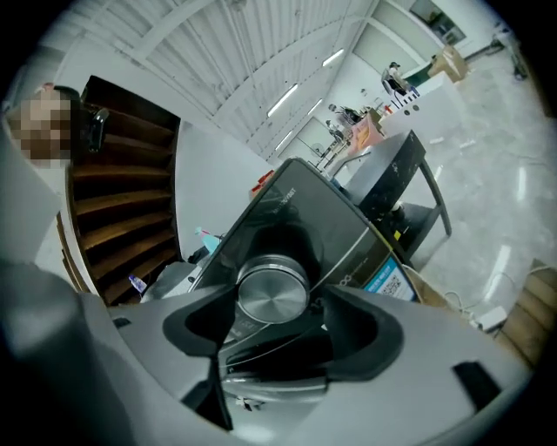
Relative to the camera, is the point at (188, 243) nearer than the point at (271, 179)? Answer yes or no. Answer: no
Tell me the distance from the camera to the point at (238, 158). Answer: roughly 151.3 cm
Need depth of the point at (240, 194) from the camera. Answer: roughly 157.6 cm
